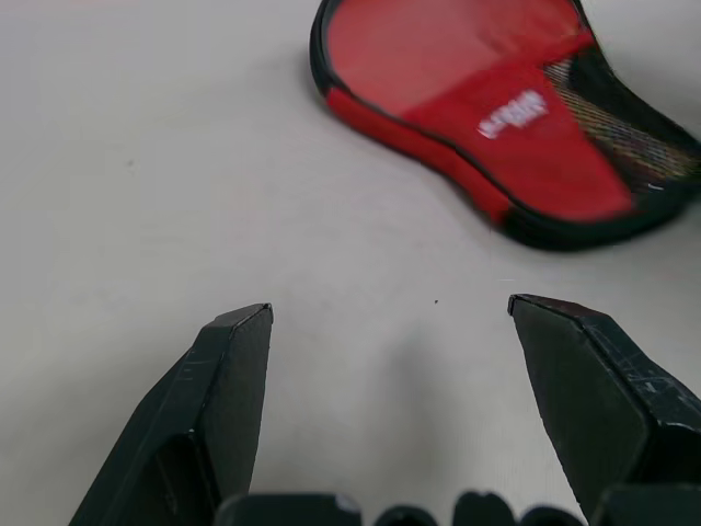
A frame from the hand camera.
depth of the spot at pixel (x=439, y=332) relative to the spot at pixel (x=217, y=477), how much more
Use cm. Format: JSON
=> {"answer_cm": 8.9}
depth of the spot at pixel (x=515, y=130) relative to the spot at pixel (x=429, y=374), how much more
Use cm. Format: JSON
=> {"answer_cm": 5.9}
depth of the spot at pixel (x=347, y=95) relative to the spot at pixel (x=354, y=462), how much more
Use cm. Format: JSON
=> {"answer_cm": 9.2}
For this image, determine the depth of the spot at pixel (x=300, y=286). Use cm. Format: JSON
=> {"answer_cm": 16.4}
Between the spot at pixel (x=439, y=332) and the spot at pixel (x=429, y=374), how far is it in cm? Format: JSON
=> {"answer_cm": 1.7}
Any idea how far the spot at pixel (x=515, y=130) is from the spot at pixel (x=347, y=95) in cm? Format: JSON
=> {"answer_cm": 8.3}
